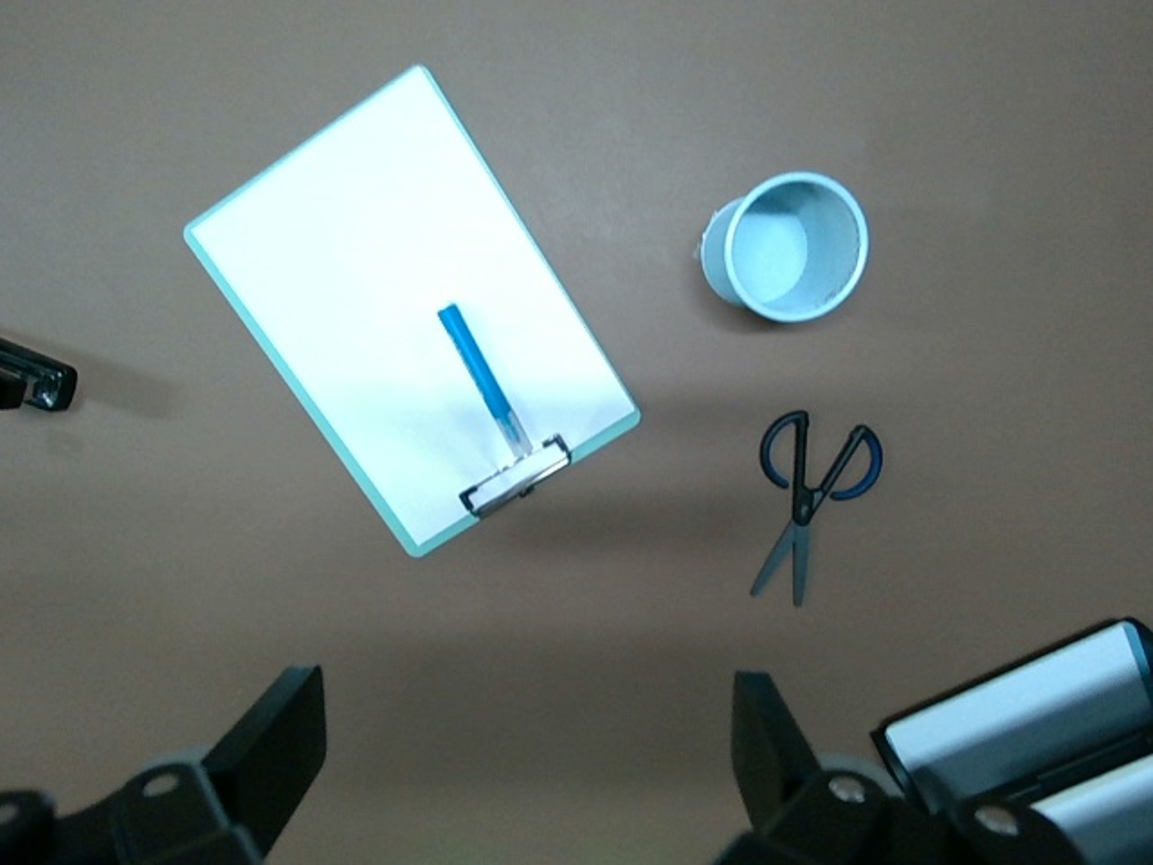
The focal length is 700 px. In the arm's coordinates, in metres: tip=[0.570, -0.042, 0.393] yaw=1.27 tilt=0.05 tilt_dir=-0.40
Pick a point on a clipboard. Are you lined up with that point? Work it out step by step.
Clipboard: pixel (382, 224)
Where the gripper would land: (564, 430)
Offset right in the picture ≈ -0.135 m
Offset up in the picture ≈ 0.158 m
Picture right, in the arm's axes = (cos(yaw), sin(yaw)) = (cos(1.27), sin(1.27)) = (0.296, 0.955)
Picture up, in the arm's axes = (-sin(yaw), cos(yaw)) = (-0.955, 0.296)
Move = offset right × picture right + offset up × picture up = -0.135 × (0.296, 0.955) + 0.158 × (-0.955, 0.296) = (-0.191, -0.082) m
Goal = tip + move = (0.570, -0.042) + (-0.191, -0.082) = (0.379, -0.124) m
Length of the move = √((-0.191)² + (-0.082)²) = 0.208 m
Lined up (within 0.02 m)? 0.208 ≥ 0.02, so no
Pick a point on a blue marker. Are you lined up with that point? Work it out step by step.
Blue marker: pixel (451, 316)
Where the gripper would land: (564, 430)
Offset right in the picture ≈ -0.083 m
Offset up in the picture ≈ 0.089 m
Picture right, in the arm's axes = (cos(yaw), sin(yaw)) = (cos(1.27), sin(1.27)) = (0.296, 0.955)
Picture up, in the arm's axes = (-sin(yaw), cos(yaw)) = (-0.955, 0.296)
Move = offset right × picture right + offset up × picture up = -0.083 × (0.296, 0.955) + 0.089 × (-0.955, 0.296) = (-0.110, -0.053) m
Goal = tip + move = (0.570, -0.042) + (-0.110, -0.053) = (0.460, -0.095) m
Length of the move = √((-0.110)² + (-0.053)²) = 0.122 m
Lined up (within 0.02 m)? 0.122 ≥ 0.02, so no
